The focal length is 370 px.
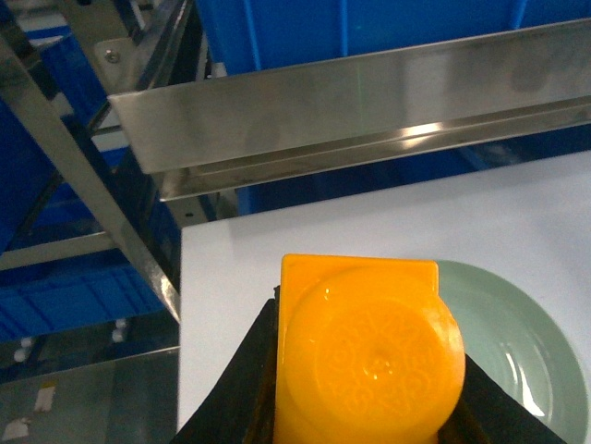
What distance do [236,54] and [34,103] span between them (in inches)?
8.99

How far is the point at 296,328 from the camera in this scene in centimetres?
6.8

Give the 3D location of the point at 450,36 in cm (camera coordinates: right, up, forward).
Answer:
(11.4, 15.0, 28.7)

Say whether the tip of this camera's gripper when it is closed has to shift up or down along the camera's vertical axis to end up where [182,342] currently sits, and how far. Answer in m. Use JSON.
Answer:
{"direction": "down", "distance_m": 0.078}

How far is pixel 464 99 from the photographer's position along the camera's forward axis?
0.31 metres

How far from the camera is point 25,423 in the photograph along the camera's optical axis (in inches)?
38.12

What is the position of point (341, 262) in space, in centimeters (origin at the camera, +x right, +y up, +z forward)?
(0.8, -0.7, 7.7)

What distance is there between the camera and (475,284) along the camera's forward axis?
0.33 meters

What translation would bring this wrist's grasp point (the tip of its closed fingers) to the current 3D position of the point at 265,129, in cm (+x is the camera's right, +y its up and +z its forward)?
(-3.8, 10.4, 19.9)

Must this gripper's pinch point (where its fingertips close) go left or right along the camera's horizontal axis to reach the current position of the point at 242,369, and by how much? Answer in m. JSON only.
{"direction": "left", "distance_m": 0.020}

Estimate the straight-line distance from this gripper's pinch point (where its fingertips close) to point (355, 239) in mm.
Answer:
288

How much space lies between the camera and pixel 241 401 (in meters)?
0.06

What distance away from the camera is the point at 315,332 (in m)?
0.06

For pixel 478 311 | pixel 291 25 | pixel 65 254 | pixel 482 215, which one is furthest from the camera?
pixel 65 254

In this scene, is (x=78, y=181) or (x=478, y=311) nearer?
(x=478, y=311)

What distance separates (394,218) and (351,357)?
0.35 metres

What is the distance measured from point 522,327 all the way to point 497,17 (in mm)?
248

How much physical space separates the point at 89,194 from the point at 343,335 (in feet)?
1.52

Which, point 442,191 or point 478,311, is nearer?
point 478,311

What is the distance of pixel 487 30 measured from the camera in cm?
28.9

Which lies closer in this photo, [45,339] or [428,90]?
[428,90]

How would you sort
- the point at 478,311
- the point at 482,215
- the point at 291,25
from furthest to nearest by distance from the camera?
the point at 482,215, the point at 478,311, the point at 291,25

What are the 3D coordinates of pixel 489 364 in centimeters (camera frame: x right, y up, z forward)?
(14.9, -10.8, 29.6)

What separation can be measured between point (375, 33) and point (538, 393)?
0.30 meters

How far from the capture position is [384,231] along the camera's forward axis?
0.39 meters

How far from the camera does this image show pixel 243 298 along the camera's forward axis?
353 mm
